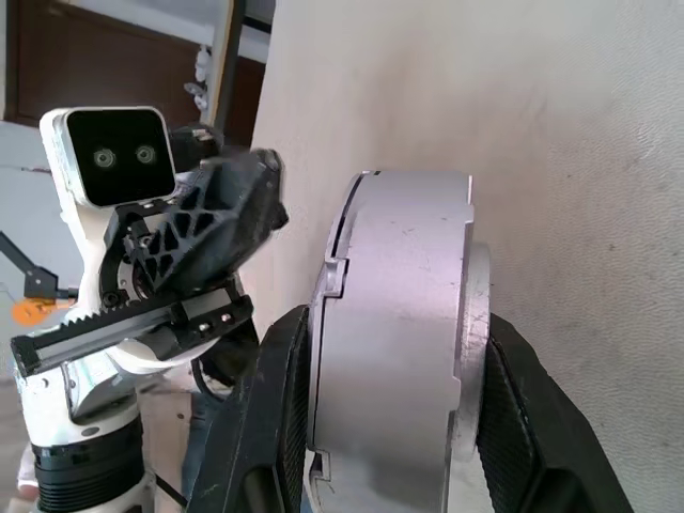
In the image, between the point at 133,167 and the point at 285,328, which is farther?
the point at 133,167

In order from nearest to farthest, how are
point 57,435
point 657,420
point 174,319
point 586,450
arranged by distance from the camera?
point 586,450 → point 657,420 → point 174,319 → point 57,435

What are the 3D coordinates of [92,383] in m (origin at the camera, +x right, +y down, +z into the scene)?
(-0.115, 0.060, 0.197)

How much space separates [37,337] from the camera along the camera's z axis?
0.364 feet

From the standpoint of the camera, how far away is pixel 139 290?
0.488ft

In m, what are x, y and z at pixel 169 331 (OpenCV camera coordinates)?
(-0.055, 0.025, 0.139)

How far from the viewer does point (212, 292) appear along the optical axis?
147mm

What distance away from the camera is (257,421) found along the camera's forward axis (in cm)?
6.5

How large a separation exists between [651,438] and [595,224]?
5.7cm

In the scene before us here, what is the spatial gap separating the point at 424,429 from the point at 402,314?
0.020 m

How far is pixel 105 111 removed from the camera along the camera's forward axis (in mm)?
165

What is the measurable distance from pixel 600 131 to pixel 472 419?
0.098 m

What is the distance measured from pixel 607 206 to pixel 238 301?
123 millimetres

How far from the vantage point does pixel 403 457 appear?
0.075 meters

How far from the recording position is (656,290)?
10.4 cm

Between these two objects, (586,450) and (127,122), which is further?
(127,122)

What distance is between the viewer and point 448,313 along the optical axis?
7.4cm

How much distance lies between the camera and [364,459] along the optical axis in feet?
0.254

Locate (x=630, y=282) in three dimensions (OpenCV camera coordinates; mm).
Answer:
(78, 7, 110)

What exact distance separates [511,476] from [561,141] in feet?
0.357

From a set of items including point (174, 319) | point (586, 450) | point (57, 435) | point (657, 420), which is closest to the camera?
point (586, 450)

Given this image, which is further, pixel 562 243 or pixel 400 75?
pixel 400 75

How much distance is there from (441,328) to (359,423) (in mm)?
23
